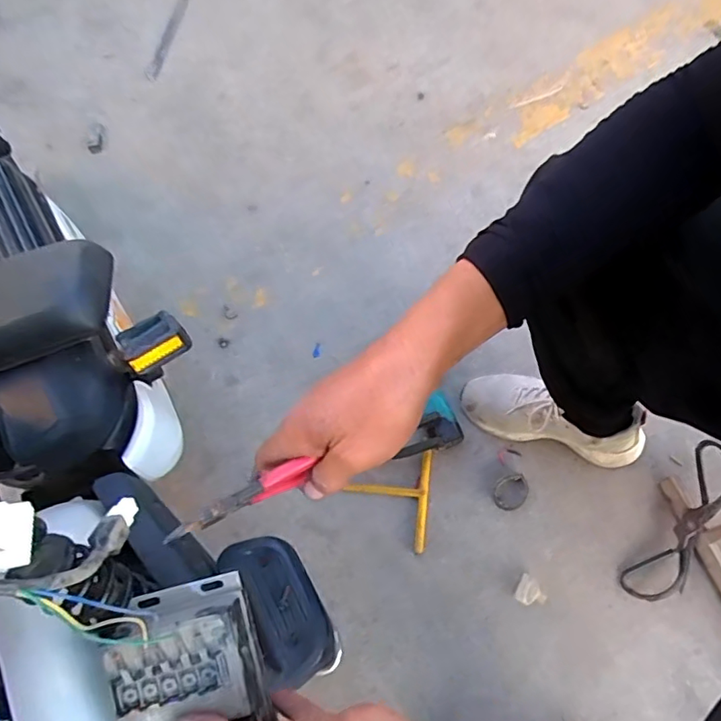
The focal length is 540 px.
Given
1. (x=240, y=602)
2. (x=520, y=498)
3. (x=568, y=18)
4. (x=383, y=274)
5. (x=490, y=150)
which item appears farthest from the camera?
(x=568, y=18)

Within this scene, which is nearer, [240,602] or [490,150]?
[240,602]

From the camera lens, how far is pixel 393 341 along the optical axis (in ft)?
1.016

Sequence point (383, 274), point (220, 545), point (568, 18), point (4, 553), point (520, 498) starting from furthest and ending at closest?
1. point (568, 18)
2. point (383, 274)
3. point (220, 545)
4. point (520, 498)
5. point (4, 553)

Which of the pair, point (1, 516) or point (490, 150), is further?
point (490, 150)

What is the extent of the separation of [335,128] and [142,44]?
1.727ft

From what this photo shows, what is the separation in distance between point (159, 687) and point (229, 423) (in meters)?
0.565

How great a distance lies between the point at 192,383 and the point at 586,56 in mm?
1058

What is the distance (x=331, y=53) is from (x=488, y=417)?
0.876m

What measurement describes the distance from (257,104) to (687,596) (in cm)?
119.2

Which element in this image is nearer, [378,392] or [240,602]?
[378,392]

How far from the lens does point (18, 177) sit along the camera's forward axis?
2.441 ft

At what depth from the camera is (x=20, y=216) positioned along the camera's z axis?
72.5 cm

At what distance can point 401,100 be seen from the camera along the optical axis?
117.0 cm

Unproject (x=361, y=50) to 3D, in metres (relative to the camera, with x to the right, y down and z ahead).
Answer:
(0.013, -0.649, 1.205)

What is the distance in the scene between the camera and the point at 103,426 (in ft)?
1.773

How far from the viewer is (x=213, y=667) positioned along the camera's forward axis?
1.095ft

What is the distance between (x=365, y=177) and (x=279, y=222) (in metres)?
0.190

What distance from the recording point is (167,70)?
1.259m

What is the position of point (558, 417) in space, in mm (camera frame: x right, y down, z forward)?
(274, 78, 703)

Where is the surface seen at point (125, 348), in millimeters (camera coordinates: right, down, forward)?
(-213, -8, 537)

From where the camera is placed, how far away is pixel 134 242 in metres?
1.067

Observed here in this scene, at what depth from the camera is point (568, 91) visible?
113.3 centimetres
